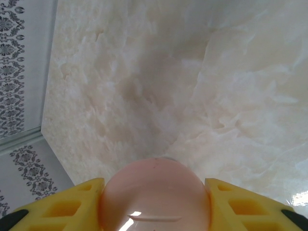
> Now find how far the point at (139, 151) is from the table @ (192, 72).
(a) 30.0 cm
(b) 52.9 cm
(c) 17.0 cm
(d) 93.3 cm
(c)
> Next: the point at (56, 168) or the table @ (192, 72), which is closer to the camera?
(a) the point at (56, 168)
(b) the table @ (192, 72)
(b)
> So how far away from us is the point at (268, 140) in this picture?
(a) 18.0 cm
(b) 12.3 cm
(a)
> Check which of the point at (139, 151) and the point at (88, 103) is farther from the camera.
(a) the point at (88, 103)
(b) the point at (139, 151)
(a)
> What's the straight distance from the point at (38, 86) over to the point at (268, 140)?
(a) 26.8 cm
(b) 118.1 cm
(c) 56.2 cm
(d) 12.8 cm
(c)
